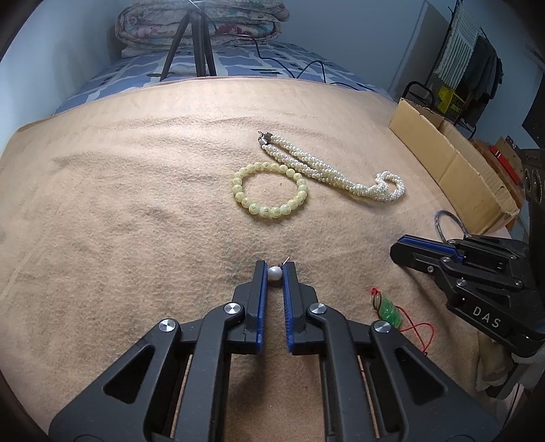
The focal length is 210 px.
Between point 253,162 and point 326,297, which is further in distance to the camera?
point 253,162

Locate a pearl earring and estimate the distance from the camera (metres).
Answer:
(274, 273), 0.120 metres

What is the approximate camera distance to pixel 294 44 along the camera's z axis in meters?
1.016

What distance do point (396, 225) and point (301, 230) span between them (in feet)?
0.307

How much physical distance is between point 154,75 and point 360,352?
54.3cm

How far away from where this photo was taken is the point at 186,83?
0.902 ft

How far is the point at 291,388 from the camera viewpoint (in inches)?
3.24

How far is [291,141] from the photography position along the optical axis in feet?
0.696

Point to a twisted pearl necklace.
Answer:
[336,179]

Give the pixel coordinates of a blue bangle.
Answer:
(441,218)

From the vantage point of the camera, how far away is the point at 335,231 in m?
0.150

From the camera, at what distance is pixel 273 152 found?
18.9 centimetres

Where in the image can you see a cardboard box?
[453, 167]

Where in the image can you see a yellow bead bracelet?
[269,213]

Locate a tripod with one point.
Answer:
(194, 41)

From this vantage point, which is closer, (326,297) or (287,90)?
(326,297)

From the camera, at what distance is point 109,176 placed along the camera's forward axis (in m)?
0.142

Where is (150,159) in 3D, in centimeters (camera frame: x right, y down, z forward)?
(-11.1, -5.0, 16.1)

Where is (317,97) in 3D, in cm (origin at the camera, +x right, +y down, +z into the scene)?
(7.6, -20.2, 31.4)

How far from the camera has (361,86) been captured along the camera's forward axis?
522mm

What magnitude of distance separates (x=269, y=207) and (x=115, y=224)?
0.377 feet

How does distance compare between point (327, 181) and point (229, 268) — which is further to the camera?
point (327, 181)

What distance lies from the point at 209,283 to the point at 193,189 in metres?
0.073
